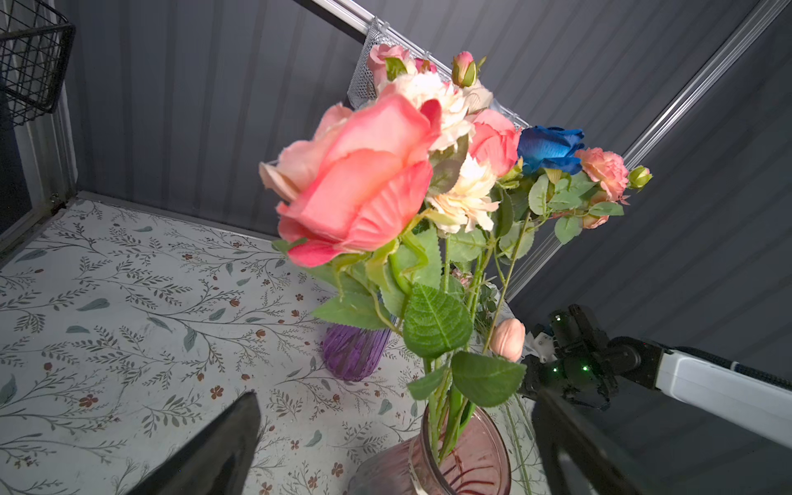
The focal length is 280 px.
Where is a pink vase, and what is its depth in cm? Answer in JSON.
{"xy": [402, 471], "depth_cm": 28.7}
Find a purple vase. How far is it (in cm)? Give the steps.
Location: (353, 346)
Opposite edges: (323, 351), (381, 355)
Span in pixels = √((381 − 323)² + (355 − 351)²) = 58 px
Actual span ≈ 9.8 cm
Depth = focal length × actual span ÷ span in pixels = 280 × 9.8 ÷ 58 = 47.3 cm
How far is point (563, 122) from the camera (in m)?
0.685
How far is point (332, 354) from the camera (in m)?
0.463
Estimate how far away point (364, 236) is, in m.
0.103
